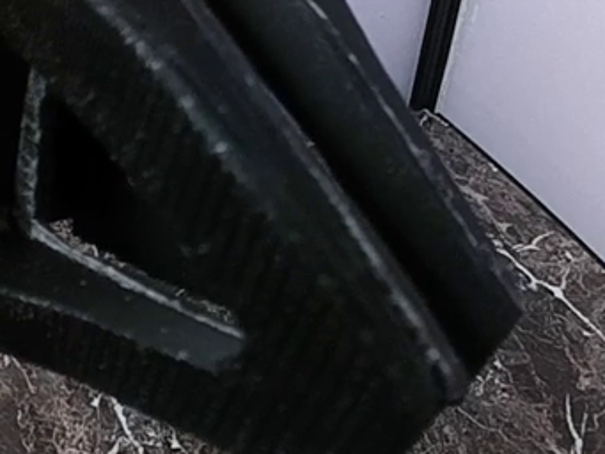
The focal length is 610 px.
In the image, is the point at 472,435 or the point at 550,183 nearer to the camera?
the point at 472,435

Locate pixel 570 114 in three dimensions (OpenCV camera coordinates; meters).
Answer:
(0.314, -0.137, 0.664)

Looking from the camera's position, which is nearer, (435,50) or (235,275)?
(235,275)

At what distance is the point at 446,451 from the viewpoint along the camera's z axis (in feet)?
1.40

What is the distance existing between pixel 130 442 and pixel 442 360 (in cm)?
41.3

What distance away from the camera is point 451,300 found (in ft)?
0.21

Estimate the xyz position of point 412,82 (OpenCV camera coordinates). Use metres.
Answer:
(0.164, -0.219, 0.890)

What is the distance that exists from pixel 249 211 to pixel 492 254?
0.03 m

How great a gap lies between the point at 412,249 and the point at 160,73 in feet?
0.11

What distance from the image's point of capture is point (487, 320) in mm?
62

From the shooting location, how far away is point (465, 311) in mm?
63

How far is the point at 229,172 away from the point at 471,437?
451mm

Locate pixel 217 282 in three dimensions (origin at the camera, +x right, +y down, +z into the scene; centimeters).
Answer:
(-0.7, 0.4, 4.6)

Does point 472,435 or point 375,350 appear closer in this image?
point 375,350

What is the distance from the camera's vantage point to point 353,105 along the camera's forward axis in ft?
0.22

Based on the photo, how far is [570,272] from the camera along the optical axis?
1.985 feet

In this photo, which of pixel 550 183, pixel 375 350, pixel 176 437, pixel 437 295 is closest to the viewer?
pixel 375 350

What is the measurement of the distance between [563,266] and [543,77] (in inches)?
9.43

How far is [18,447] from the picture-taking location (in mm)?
390

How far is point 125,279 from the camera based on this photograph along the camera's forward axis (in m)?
0.06

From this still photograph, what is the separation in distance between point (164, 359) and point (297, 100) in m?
0.03

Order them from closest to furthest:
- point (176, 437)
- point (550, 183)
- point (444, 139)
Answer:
point (176, 437), point (550, 183), point (444, 139)

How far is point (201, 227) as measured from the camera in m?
0.04
